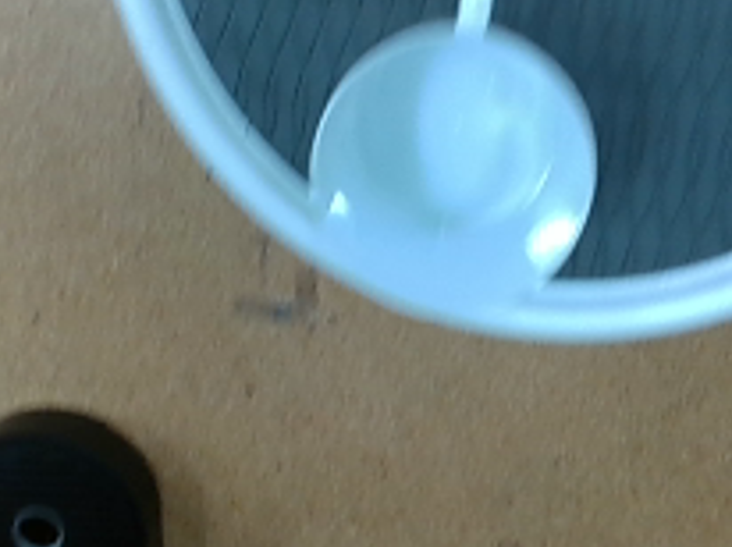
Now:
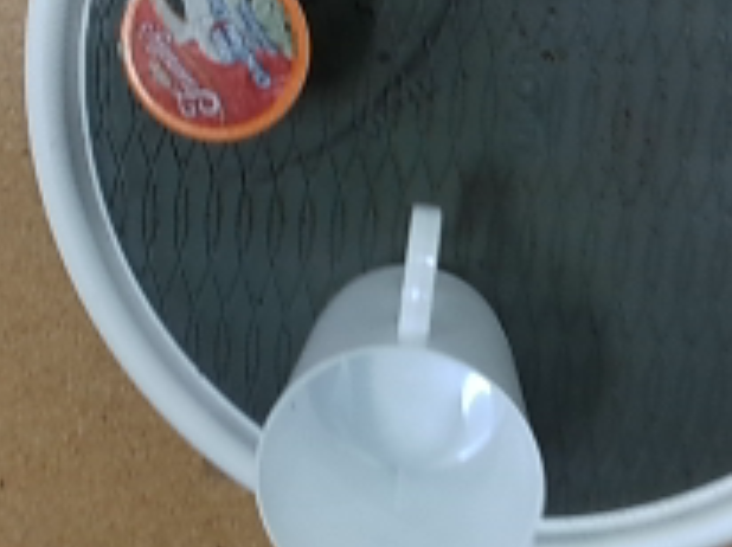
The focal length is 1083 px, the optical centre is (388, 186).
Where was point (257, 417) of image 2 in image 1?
[304, 172]
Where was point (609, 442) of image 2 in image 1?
[653, 202]
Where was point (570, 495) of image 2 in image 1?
[607, 258]
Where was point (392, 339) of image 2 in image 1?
[452, 26]
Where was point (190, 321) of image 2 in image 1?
[240, 72]
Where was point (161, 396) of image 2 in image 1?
[211, 141]
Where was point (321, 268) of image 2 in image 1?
[372, 18]
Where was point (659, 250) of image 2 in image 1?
[711, 2]
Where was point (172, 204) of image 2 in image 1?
out of view
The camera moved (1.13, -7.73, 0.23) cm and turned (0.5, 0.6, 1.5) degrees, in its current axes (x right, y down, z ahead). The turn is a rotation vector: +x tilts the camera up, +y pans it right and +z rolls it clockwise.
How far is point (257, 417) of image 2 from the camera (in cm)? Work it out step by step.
In image 1: (304, 172)
Lens distortion: small
With the camera's turn undone = (304, 172) rotated by (-0.5, -0.6, -1.5) degrees = (292, 184)
Disparity in y = 184 - 417 = -233 px
Pixels from centre = 184 - 186 = -2 px
Depth = (focal length * move down - pixels from centre * move ahead) / disparity = (1083 * (-7.73) - (-2) * 0.23) / (-233) = (-8371.59 - (-0.46)) / (-233) = -8371.13 / (-233) = 35.9 cm
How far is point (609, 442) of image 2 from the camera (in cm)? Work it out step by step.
In image 1: (653, 202)
Lens distortion: small
With the camera's turn undone = (653, 202) rotated by (-0.5, -0.6, -1.5) degrees = (641, 205)
Disparity in y = 205 - 442 = -237 px
Pixels from centre = 205 - 186 = 19 px
Depth = (focal length * move down - pixels from centre * move ahead) / disparity = (1083 * (-7.73) - 19 * 0.23) / (-237) = (-8371.59 - 4.37) / (-237) = -8375.96 / (-237) = 35.3 cm
